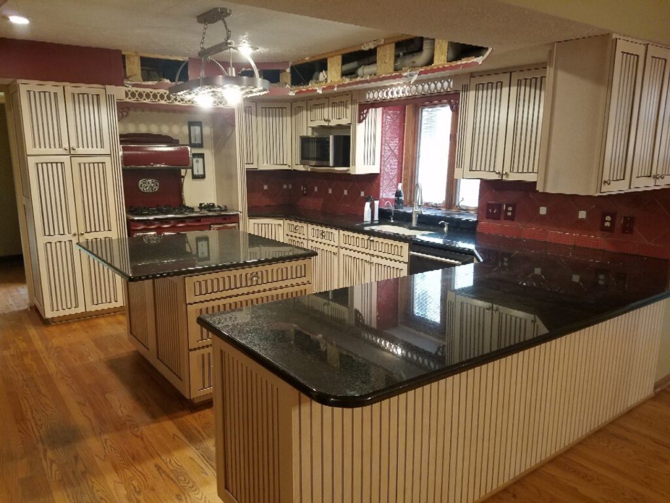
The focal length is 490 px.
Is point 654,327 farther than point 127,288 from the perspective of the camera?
No

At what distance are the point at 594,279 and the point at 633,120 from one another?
86 cm

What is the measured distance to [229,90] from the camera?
2908 millimetres

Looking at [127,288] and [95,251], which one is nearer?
[95,251]

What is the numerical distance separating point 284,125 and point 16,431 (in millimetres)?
3994

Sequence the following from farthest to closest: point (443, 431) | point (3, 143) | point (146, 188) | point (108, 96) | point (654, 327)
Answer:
point (3, 143) > point (146, 188) > point (108, 96) > point (654, 327) > point (443, 431)

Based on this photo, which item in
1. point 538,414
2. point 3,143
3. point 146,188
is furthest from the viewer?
point 3,143

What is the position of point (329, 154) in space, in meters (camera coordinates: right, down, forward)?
(-0.06, -1.00, 5.07)

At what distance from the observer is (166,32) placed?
3816 millimetres

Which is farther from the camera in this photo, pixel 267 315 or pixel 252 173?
pixel 252 173

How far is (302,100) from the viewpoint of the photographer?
5441 mm

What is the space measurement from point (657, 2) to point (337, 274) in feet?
10.6

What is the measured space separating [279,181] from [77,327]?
2.88 m

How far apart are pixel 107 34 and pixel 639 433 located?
15.0ft

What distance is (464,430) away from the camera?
1.93 meters

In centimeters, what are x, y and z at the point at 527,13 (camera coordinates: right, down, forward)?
(78, -97, 199)

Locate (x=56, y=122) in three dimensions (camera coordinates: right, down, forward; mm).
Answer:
(-2396, -1112, 4211)

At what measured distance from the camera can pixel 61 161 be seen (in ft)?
14.0

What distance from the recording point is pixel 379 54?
13.4ft

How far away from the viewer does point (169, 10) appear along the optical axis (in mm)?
3244

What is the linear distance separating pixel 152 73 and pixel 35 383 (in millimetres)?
2970

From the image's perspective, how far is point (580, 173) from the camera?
101 inches

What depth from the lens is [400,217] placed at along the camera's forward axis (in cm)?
482
